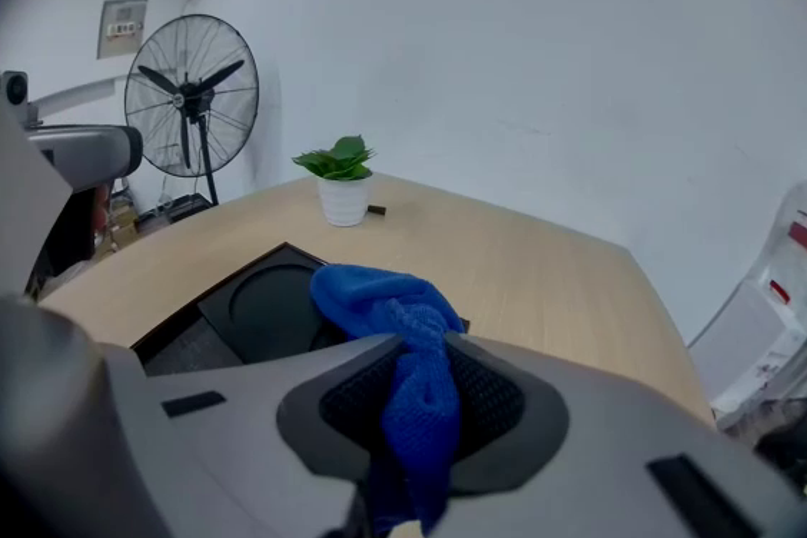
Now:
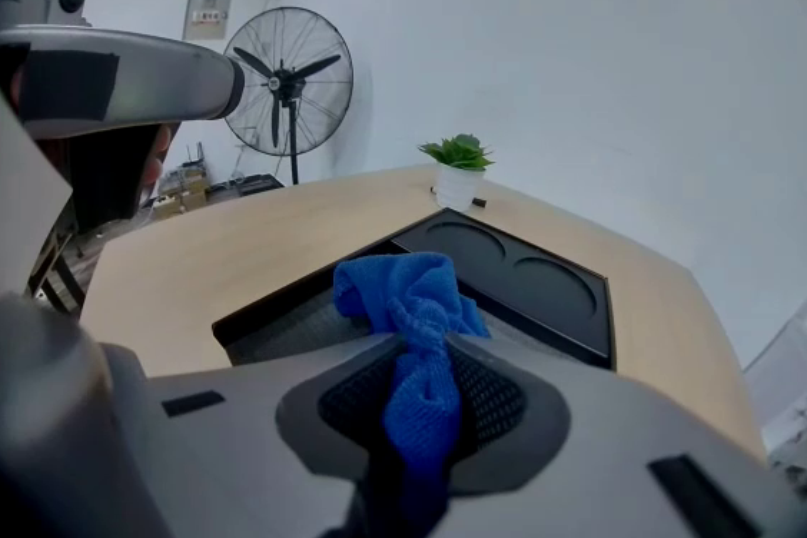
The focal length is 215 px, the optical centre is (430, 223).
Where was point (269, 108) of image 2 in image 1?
[178, 126]
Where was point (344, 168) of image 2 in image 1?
[262, 179]
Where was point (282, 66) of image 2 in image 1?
[187, 79]
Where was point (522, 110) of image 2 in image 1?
[429, 100]
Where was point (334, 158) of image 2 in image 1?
[253, 169]
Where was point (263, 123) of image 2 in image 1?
[174, 144]
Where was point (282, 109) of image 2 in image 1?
[191, 126]
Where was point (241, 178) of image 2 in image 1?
[169, 201]
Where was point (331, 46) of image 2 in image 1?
[234, 51]
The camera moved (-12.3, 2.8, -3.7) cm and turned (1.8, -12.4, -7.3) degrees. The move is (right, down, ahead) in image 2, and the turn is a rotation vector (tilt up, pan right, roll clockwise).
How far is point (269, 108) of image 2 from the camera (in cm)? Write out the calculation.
In image 1: (178, 126)
Lens distortion: too large to triangulate
Depth ≈ 85.8 cm
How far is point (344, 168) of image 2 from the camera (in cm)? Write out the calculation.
In image 1: (262, 179)
Lens distortion: too large to triangulate
Depth ≈ 125.0 cm
